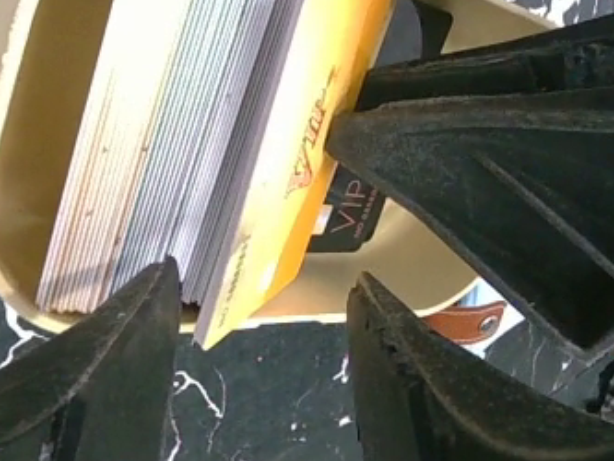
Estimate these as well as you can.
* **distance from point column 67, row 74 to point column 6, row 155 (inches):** 1
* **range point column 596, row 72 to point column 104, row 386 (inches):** 5
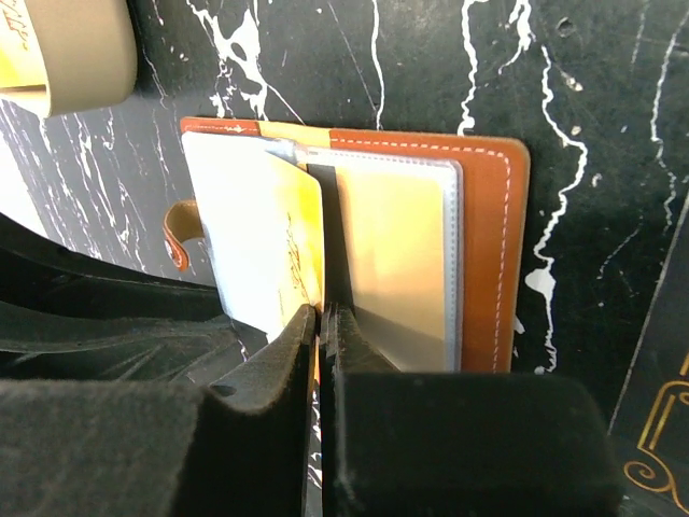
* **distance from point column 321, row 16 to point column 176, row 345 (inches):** 6
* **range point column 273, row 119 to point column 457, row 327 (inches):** 4
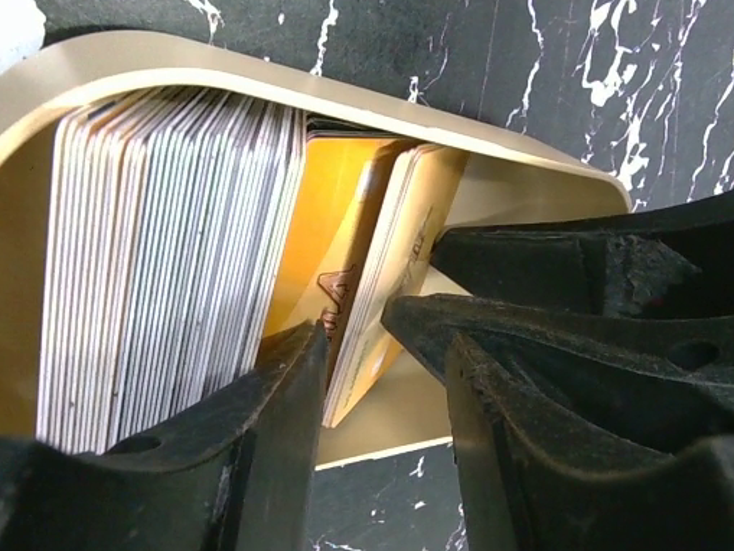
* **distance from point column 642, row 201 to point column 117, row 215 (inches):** 10
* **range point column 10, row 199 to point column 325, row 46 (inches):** 3
